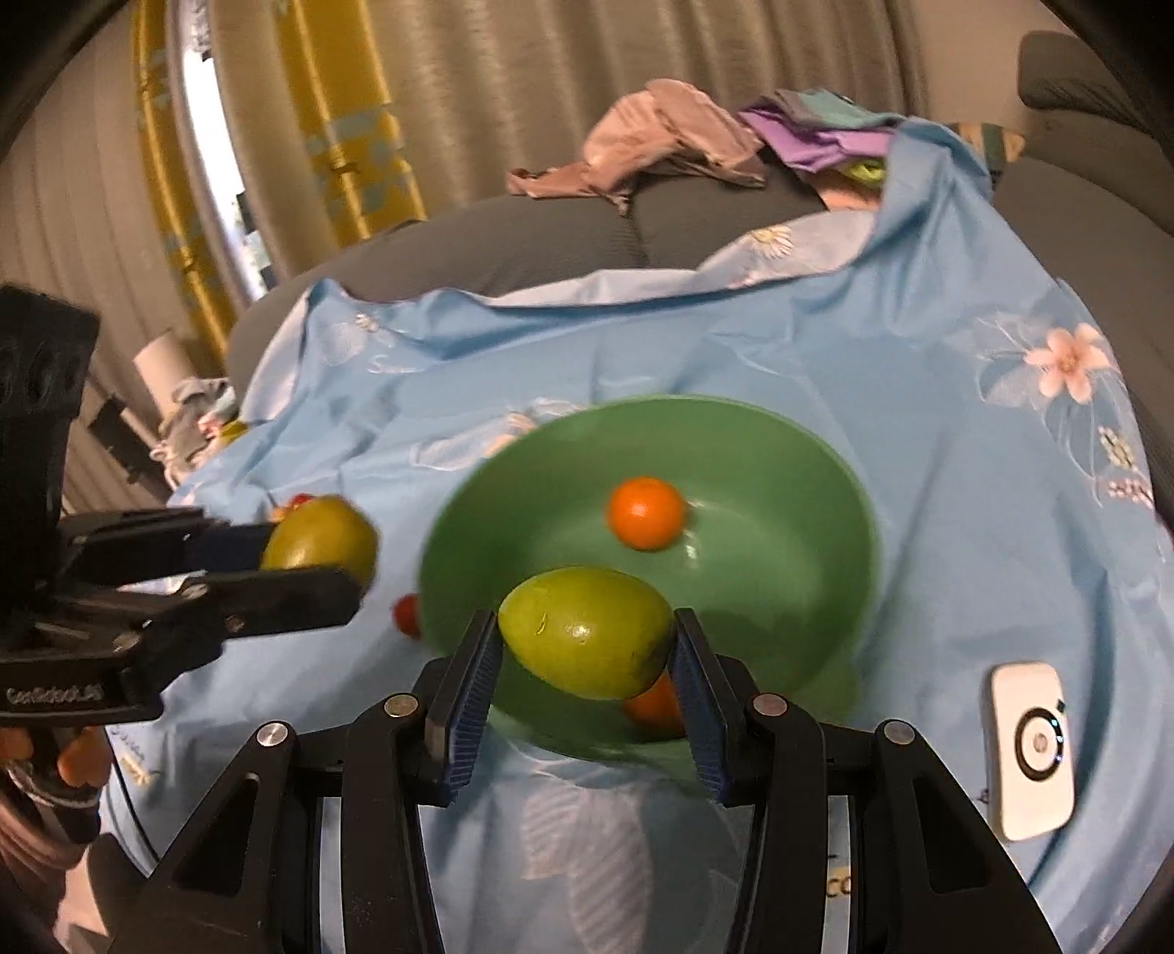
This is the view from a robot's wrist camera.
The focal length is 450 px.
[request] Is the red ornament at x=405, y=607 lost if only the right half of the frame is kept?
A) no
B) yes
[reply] B
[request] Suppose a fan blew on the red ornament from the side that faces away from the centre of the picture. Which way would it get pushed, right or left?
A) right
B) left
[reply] A
